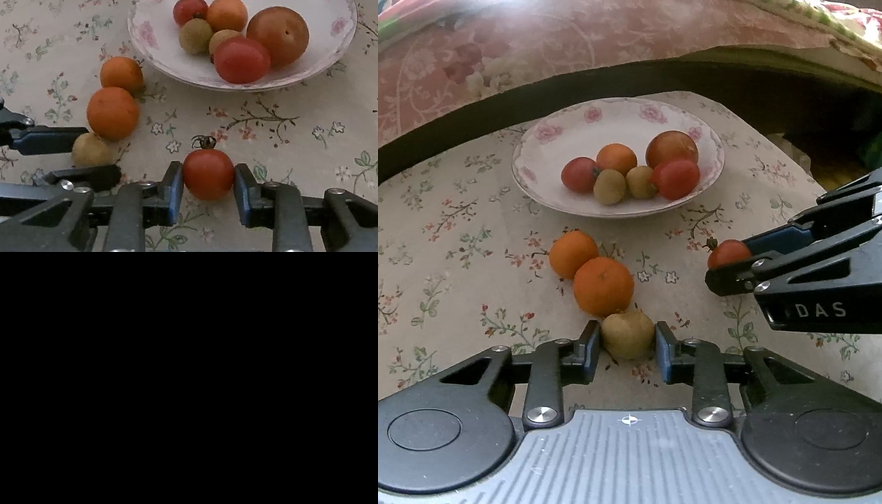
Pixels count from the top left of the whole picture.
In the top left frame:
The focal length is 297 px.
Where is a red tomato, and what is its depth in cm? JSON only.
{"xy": [208, 174], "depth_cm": 13.5}
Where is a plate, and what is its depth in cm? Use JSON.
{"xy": [335, 0], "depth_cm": 22.0}
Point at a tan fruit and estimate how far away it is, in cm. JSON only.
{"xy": [91, 149], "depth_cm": 17.4}
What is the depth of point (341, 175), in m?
0.168
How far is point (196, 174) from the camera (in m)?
0.136
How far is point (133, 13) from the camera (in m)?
0.227
